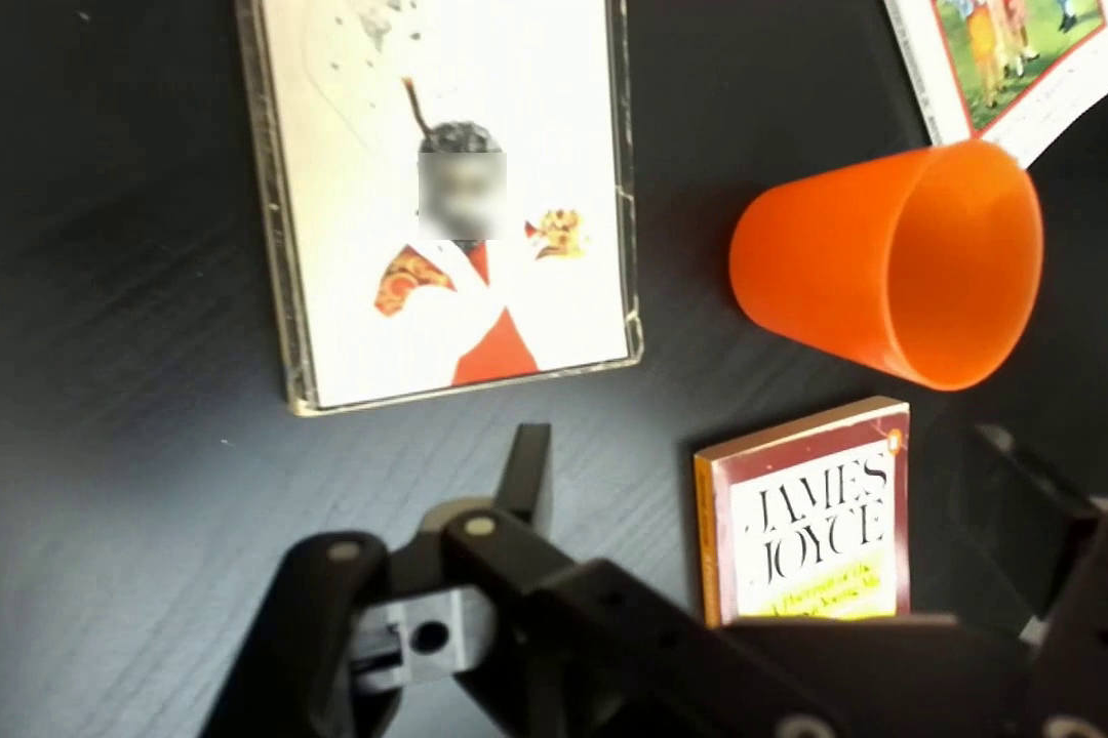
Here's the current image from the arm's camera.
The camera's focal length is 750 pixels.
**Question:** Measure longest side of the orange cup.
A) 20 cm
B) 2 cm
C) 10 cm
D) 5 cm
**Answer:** C) 10 cm

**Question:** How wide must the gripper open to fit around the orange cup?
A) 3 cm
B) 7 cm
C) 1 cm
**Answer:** B) 7 cm

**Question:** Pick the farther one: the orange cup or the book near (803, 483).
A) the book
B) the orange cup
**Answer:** A) the book

